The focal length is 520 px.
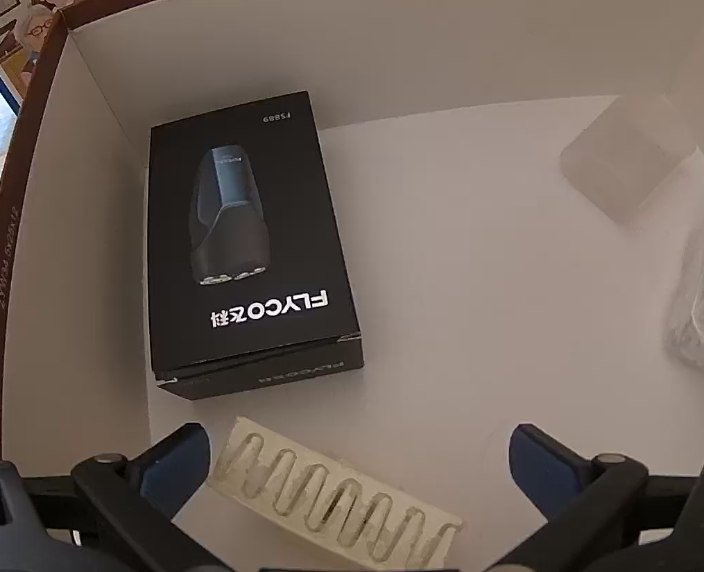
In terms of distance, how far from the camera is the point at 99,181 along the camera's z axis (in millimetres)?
197

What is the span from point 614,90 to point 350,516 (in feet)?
0.94

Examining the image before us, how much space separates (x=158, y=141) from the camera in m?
0.22

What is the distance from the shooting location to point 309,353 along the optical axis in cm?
18.6

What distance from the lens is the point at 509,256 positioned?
238 millimetres

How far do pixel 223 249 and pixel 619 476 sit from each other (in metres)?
0.16

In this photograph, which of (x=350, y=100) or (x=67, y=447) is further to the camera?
(x=350, y=100)

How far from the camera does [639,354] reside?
0.702 feet

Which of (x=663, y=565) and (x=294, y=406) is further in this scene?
(x=294, y=406)

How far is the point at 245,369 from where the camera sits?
7.29 inches

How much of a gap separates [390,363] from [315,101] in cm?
13.7

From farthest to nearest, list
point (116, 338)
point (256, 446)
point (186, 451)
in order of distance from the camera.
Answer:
point (116, 338) → point (256, 446) → point (186, 451)

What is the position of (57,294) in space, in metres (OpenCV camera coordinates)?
(-0.097, 0.002, 0.150)

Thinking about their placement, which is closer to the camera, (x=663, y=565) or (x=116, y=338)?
(x=663, y=565)

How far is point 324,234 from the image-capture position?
7.80 inches

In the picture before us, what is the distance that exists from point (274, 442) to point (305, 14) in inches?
6.93

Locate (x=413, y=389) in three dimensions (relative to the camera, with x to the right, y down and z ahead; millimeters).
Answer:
(26, 43, 214)

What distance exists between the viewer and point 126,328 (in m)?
0.20

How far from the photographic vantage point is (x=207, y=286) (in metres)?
0.19

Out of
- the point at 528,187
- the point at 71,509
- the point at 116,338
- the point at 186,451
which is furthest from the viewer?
the point at 528,187

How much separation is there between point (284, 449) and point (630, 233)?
20.2 cm

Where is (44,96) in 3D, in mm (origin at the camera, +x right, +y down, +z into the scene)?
(-115, -72, 159)

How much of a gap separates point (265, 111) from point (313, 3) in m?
0.06
